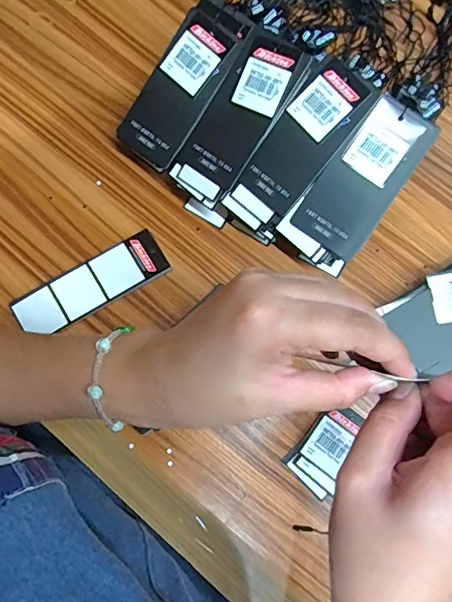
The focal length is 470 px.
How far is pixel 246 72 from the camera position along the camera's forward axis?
0.34 meters

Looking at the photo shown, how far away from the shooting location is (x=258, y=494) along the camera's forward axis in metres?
0.34

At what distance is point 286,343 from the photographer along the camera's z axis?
186mm

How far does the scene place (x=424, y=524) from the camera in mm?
170

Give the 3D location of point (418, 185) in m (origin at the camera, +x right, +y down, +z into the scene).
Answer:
(0.160, -0.096, 0.388)

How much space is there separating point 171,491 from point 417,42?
43.6cm

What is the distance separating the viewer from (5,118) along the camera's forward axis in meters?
0.40

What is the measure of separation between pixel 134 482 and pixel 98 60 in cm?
35.7

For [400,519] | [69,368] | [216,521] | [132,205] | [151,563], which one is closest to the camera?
[400,519]

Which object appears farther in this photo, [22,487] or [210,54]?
[210,54]

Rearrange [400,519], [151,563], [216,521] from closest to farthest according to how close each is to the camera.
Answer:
1. [400,519]
2. [151,563]
3. [216,521]

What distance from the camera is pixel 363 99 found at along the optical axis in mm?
327

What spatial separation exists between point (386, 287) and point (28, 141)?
0.32 m

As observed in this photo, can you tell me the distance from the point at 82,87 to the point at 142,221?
0.456ft

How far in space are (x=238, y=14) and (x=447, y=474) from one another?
0.33 metres

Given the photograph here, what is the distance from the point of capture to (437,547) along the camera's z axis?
0.17 metres

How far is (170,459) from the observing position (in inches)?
13.41

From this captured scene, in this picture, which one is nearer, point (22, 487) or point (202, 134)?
point (22, 487)

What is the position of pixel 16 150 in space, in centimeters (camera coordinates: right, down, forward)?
(-17.5, -12.6, 39.0)

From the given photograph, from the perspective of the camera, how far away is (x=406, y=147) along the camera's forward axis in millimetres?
328

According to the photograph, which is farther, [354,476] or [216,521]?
[216,521]

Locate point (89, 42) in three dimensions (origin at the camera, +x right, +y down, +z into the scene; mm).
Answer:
(-122, -231, 419)

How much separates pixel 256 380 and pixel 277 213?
0.592 feet
